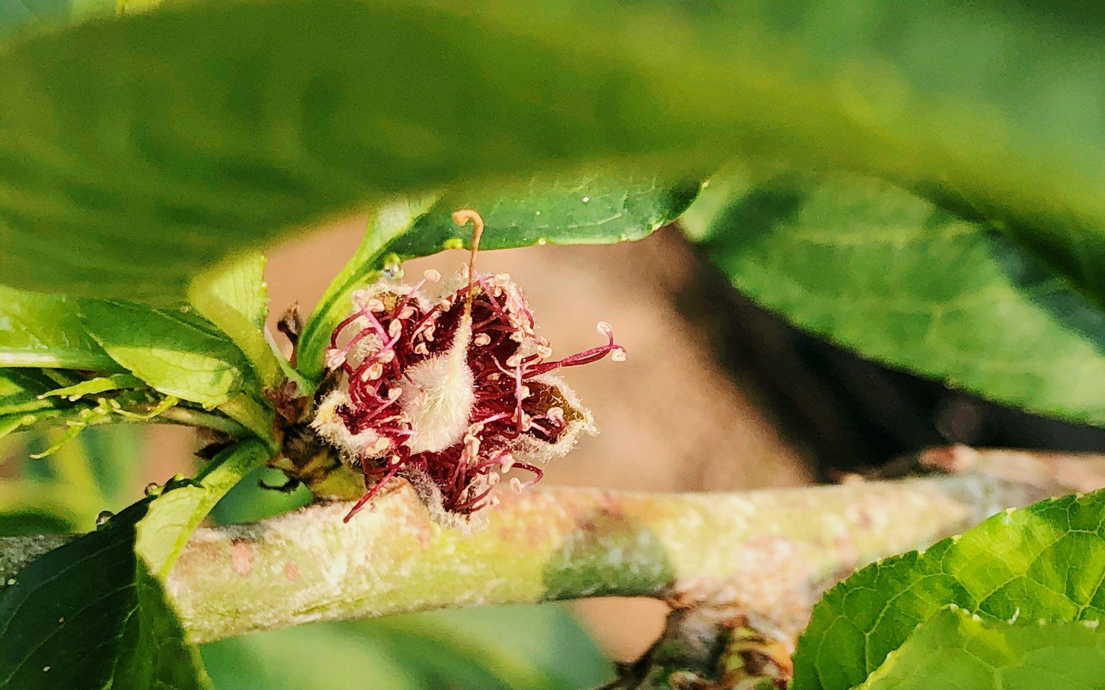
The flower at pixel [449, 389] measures 2 cm across.
